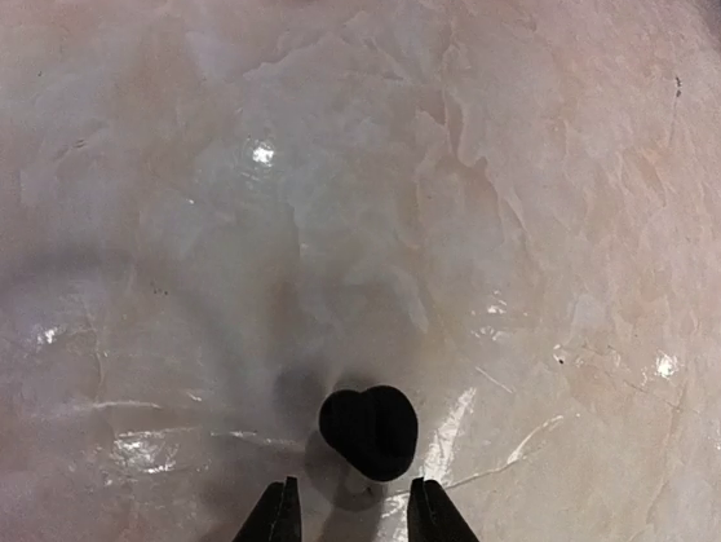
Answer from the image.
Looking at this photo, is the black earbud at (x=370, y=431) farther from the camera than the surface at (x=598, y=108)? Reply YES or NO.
NO
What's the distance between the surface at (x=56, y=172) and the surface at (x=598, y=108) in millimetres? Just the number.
203
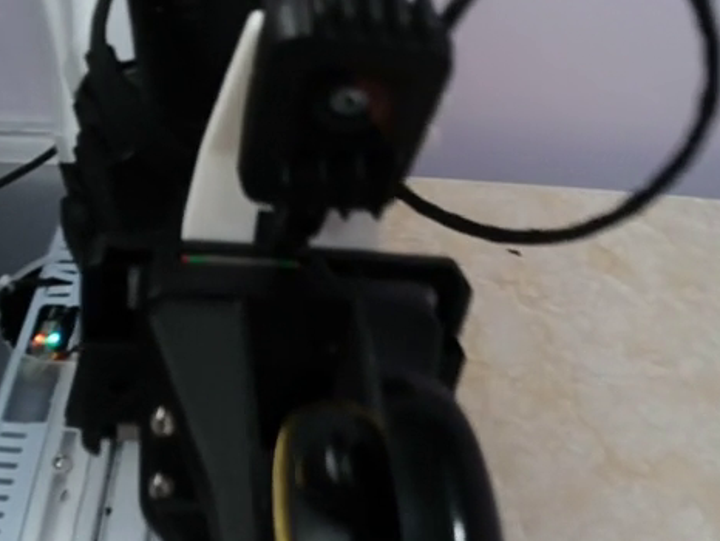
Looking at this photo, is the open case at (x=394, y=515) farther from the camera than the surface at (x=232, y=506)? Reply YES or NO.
NO
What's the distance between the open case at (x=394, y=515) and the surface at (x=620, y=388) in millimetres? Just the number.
442
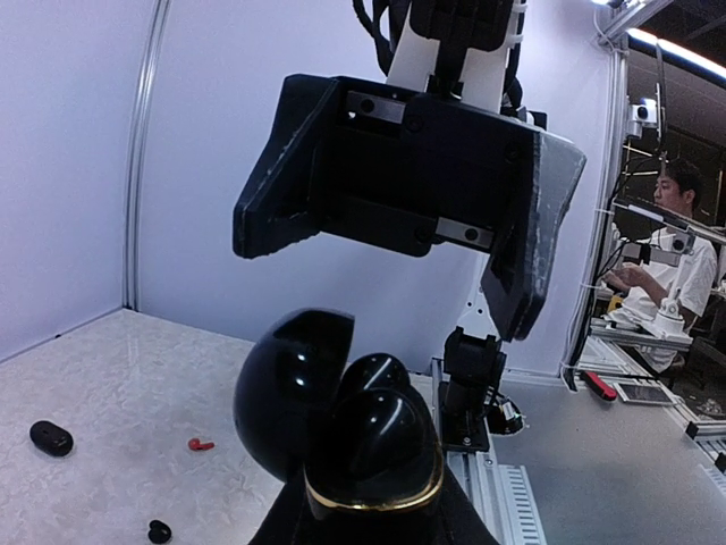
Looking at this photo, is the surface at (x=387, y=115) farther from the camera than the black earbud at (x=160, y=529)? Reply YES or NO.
NO
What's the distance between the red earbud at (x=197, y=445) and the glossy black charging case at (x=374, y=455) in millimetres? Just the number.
463
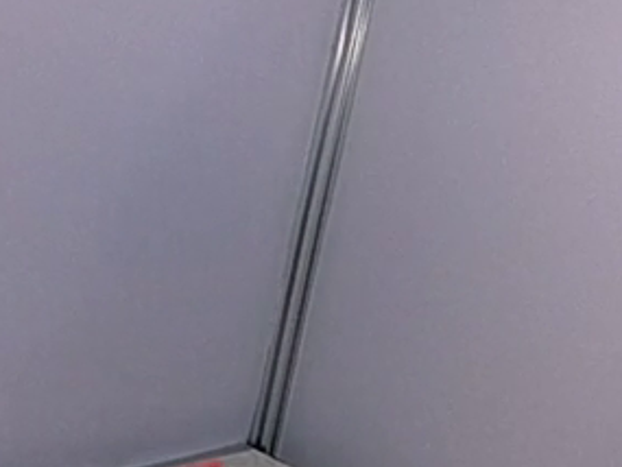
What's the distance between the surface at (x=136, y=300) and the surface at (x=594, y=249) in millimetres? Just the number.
506
